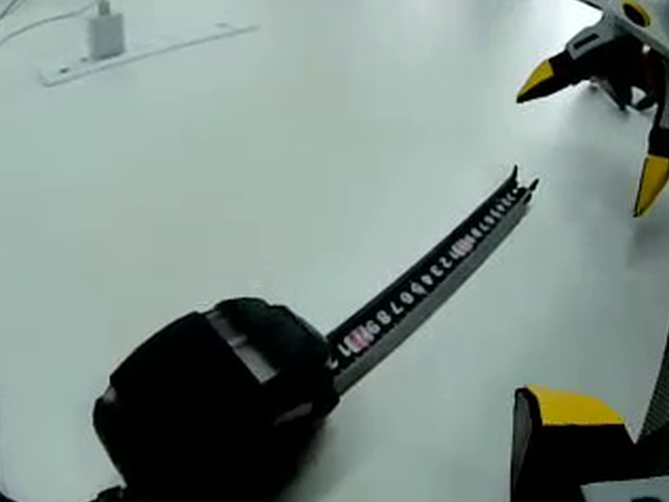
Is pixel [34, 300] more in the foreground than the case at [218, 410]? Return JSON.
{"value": false}
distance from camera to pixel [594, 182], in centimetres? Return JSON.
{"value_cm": 39.4}
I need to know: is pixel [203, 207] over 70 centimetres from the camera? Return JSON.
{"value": false}
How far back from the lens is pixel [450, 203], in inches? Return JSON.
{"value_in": 13.2}
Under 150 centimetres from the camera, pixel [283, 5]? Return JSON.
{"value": true}
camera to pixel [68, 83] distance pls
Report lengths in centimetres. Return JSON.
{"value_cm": 39.6}
